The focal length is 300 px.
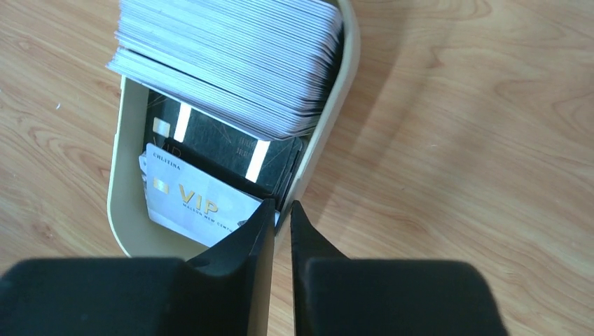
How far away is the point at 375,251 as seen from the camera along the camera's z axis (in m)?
0.181

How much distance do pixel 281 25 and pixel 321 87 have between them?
1.02 inches

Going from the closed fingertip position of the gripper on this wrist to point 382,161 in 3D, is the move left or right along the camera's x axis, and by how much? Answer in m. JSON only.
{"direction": "right", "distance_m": 0.053}

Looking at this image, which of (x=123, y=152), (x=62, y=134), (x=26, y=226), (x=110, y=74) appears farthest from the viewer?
(x=26, y=226)

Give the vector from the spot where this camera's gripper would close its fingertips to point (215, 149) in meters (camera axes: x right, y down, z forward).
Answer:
(-0.034, -0.028, 0.002)

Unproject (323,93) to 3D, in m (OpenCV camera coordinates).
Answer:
(0.011, -0.028, 0.115)

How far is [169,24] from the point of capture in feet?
0.362

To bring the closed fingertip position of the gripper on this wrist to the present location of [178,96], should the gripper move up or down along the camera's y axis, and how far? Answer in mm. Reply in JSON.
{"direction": "up", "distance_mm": 46}

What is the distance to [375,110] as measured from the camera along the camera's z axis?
6.13 inches

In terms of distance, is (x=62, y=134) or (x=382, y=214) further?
(x=62, y=134)

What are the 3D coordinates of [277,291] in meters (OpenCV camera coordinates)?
(-0.012, 0.090, 0.215)

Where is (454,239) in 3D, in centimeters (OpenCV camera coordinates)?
(8.7, 4.0, 16.3)

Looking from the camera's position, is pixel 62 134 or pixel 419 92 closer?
pixel 419 92

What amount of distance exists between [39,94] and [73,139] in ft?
0.138

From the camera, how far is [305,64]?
105mm

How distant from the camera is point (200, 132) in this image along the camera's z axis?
0.495 ft

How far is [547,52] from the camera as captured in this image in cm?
12.6

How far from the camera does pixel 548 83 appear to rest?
129mm

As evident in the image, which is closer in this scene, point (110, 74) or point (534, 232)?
point (534, 232)

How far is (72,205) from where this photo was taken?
0.857 feet

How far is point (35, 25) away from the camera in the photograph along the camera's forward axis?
211 mm

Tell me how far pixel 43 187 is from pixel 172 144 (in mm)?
195

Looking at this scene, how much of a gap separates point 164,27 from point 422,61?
0.113 meters

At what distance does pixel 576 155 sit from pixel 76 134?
0.313 meters

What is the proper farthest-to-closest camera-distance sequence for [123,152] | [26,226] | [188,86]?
[26,226] → [123,152] → [188,86]

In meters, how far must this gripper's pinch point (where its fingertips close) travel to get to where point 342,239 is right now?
0.056

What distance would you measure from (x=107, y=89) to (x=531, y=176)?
25.8 centimetres
